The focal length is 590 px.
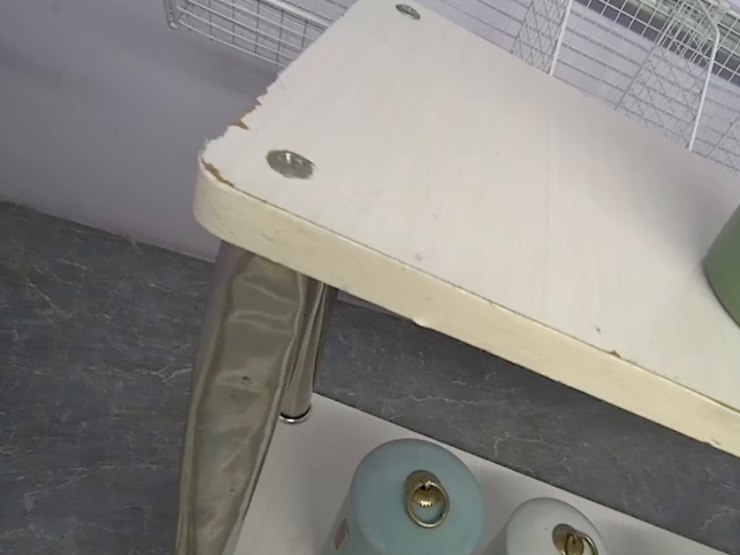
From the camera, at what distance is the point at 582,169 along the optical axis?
0.767 ft

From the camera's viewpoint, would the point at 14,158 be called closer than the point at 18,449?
No

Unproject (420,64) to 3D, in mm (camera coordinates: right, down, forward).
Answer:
(23, -80, 254)

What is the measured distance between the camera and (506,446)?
0.585 m

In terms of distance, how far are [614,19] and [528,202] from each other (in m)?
0.373

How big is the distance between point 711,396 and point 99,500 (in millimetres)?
426

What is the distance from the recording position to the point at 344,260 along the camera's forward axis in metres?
0.158

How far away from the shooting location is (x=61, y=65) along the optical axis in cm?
58.2

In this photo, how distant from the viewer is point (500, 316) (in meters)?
0.155

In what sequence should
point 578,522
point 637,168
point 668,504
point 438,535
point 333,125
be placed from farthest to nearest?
1. point 668,504
2. point 578,522
3. point 438,535
4. point 637,168
5. point 333,125

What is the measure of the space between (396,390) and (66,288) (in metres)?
0.299

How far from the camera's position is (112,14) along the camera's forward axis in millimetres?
554

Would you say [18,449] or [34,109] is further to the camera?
[34,109]

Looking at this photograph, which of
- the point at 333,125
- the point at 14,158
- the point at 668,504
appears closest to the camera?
the point at 333,125

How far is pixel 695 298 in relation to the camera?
0.188 metres

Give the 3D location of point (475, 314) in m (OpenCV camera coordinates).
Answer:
(0.029, 0.010, 0.157)

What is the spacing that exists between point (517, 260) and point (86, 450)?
0.410 m

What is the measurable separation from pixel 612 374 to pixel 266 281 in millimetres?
103

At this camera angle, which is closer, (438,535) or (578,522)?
(438,535)

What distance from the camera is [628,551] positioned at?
0.447m

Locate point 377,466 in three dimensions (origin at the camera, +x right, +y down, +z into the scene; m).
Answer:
(0.007, 0.103, 0.340)

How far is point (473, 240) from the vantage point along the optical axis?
6.76 inches

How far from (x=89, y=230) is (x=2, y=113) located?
0.109 metres
